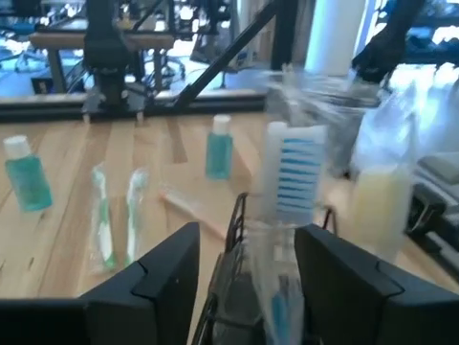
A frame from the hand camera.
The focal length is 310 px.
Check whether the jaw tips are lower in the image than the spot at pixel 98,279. No
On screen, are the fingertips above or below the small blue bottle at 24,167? Below
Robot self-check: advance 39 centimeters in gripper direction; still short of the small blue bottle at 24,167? No
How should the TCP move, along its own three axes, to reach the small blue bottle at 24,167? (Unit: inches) left 9.5, down 2.2 and forward 9.4
